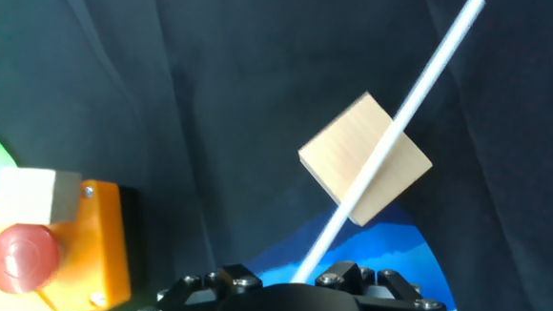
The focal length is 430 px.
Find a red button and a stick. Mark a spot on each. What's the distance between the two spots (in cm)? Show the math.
Red button: at (51, 243), depth ≈ 23.8 cm
Stick: at (399, 133), depth ≈ 26.6 cm
Difference across the image ≈ 20.8 cm
Depth difference = 26.6 - 23.8 = 2.8 cm
Total distance = √(difference across the image² + depth difference²) = √(20.8² + 2.8²) = 21.0 cm
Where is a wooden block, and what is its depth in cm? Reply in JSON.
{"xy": [356, 153], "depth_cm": 26.7}
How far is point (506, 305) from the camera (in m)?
0.305
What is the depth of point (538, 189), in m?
0.317
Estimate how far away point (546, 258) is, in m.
0.309
